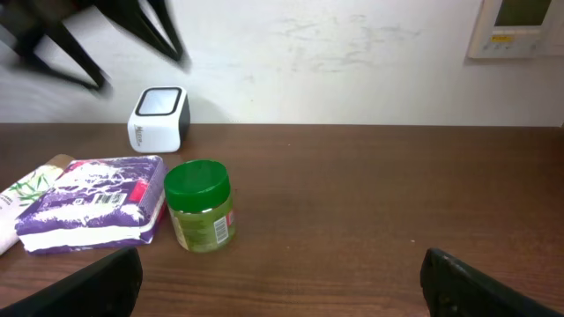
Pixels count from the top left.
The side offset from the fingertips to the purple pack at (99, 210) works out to 19.1 cm left.
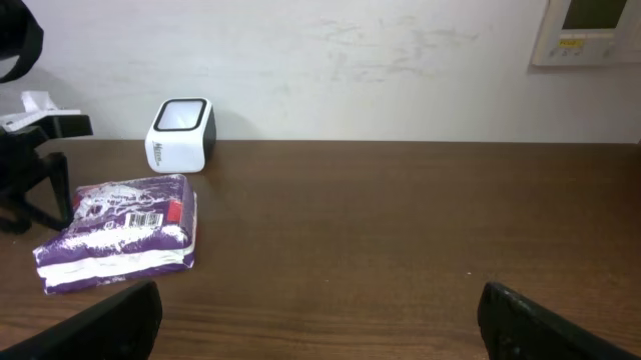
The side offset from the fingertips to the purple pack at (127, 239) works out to 17.7 cm left.
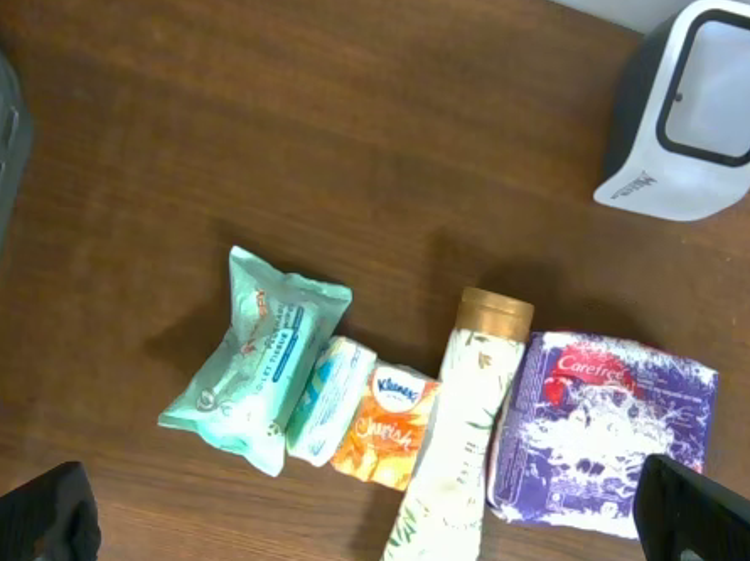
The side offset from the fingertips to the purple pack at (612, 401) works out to 14.9 cm right.
